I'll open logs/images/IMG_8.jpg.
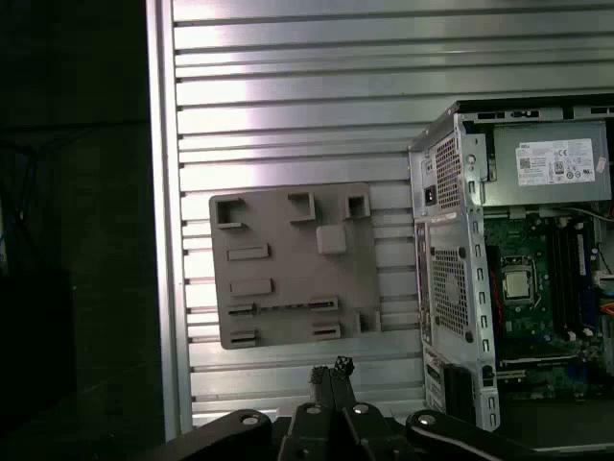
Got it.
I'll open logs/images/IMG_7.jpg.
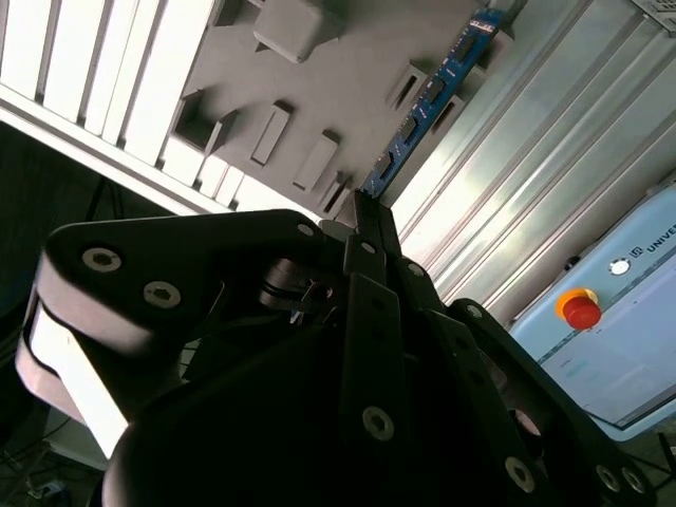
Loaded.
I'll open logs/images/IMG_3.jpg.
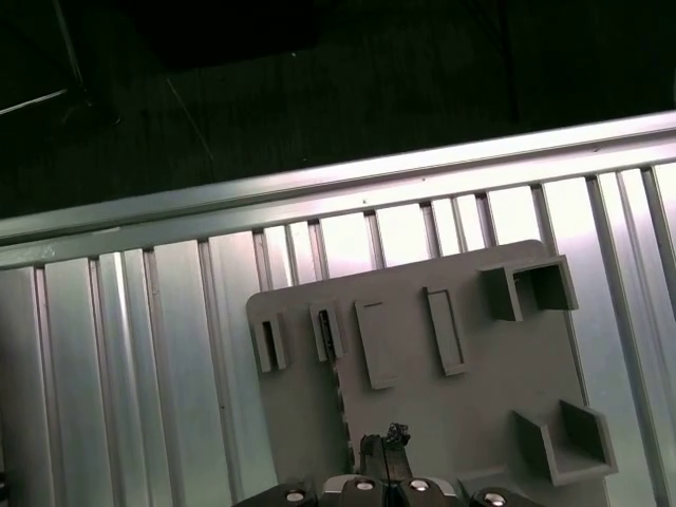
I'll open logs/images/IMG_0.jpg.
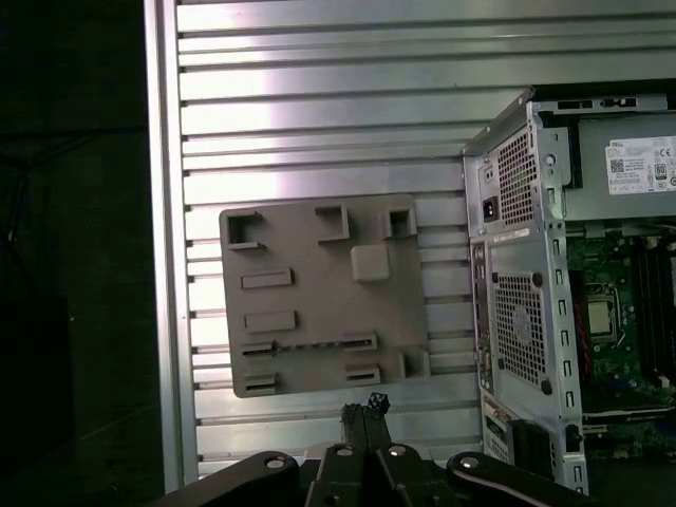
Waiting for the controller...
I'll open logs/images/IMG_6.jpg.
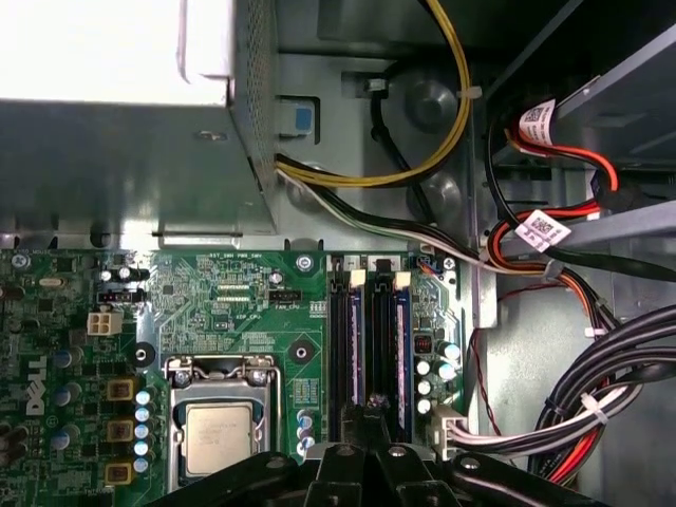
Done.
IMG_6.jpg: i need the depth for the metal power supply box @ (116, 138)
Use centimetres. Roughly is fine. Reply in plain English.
That's 8 centimeters.
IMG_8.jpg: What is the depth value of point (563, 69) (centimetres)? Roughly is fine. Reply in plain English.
Approximately 35 centimeters.
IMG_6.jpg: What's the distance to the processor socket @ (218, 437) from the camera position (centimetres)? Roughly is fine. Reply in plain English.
Somewhere near 19 centimeters.
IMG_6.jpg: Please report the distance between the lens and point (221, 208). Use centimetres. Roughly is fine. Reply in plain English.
That's 15 centimeters.
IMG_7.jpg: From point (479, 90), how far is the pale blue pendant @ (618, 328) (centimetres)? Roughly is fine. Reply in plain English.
I get 26 centimeters.
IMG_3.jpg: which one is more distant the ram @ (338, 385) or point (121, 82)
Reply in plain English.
point (121, 82)
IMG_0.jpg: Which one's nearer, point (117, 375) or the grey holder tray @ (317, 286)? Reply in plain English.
I'd say the grey holder tray @ (317, 286).
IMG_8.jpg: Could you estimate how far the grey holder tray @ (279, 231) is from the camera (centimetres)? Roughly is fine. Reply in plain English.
Maybe 33 centimeters.
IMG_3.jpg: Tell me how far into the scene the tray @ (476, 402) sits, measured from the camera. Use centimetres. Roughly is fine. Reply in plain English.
I'd say 28 centimeters.
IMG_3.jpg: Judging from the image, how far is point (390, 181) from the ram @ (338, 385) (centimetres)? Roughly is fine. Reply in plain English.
Close to 14 centimeters.
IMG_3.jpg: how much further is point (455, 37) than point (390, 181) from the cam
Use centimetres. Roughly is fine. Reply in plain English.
Estimated 85 centimeters.
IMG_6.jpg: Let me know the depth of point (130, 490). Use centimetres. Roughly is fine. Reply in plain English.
Maybe 19 centimeters.
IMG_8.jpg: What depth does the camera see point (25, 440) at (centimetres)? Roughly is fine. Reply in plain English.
113 centimeters.
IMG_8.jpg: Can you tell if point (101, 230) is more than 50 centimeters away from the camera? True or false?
True
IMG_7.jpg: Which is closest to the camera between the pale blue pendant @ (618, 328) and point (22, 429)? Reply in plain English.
The pale blue pendant @ (618, 328) is closer to the camera.
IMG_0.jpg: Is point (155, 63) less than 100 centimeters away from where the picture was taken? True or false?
True
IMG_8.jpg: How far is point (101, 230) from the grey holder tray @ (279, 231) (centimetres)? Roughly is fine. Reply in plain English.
About 102 centimeters apart.
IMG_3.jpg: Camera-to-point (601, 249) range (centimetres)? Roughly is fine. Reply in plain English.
I'd estimate 29 centimeters.
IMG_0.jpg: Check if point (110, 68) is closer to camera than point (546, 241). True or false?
False
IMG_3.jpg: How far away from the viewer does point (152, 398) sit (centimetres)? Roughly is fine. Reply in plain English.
Maybe 28 centimeters.
